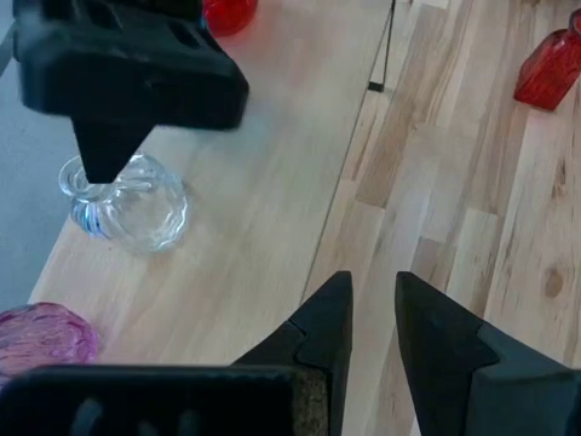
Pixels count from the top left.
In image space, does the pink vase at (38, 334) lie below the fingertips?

yes

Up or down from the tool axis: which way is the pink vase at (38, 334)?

down

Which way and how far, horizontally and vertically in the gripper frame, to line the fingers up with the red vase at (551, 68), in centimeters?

right by 22, up by 7

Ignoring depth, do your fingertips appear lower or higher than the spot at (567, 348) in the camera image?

higher

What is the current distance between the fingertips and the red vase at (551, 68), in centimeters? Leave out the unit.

43

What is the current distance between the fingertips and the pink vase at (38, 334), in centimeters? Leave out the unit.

24

